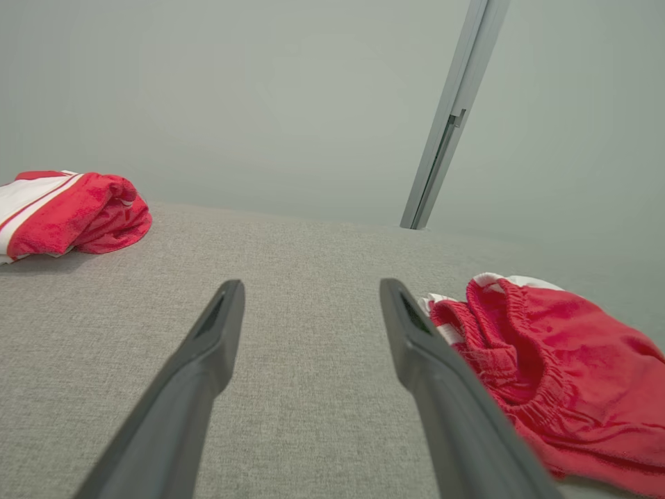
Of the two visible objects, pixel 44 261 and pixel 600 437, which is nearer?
pixel 600 437

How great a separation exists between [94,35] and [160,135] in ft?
0.601

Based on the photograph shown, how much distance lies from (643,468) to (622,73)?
0.784 metres

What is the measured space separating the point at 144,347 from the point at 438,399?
211 millimetres

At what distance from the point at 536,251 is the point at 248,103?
1.786ft

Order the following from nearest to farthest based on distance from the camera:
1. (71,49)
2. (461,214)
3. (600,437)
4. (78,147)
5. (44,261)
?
(600,437) → (44,261) → (71,49) → (78,147) → (461,214)

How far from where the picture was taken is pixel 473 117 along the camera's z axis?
0.703 metres

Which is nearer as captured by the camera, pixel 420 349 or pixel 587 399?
pixel 420 349

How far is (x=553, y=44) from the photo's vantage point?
643 millimetres

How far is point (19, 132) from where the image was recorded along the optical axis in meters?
0.619

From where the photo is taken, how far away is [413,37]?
0.616m

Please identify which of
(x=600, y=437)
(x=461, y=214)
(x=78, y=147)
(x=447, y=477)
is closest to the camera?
(x=447, y=477)

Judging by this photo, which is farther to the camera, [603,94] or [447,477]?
[603,94]

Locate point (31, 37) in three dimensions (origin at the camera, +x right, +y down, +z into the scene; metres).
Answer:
(-0.507, -0.359, 0.549)

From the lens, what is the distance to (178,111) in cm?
63.6

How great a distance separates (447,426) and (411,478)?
14.7 centimetres

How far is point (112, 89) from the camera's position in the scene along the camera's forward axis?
1.985 feet

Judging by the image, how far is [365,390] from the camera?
217 millimetres

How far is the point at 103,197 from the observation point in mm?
283

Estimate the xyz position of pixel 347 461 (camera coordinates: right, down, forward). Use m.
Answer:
(0.008, 0.114, 0.178)

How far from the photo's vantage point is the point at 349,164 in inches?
28.26

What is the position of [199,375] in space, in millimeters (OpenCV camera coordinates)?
(-28, 27, 70)

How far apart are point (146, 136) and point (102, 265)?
0.464 metres
